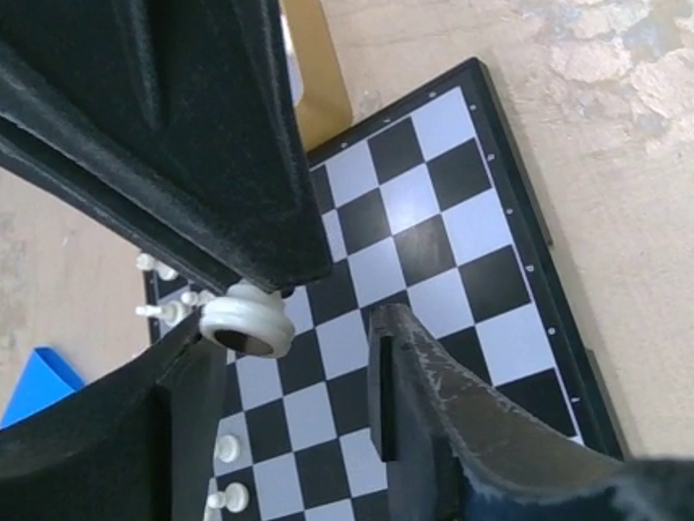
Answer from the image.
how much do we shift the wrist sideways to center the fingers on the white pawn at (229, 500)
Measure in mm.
It comes to 59mm to the left.
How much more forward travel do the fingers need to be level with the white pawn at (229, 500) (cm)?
That'd be 6.7cm.
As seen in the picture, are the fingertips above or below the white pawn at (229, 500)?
The fingertips appear above the white pawn at (229, 500) in the picture.
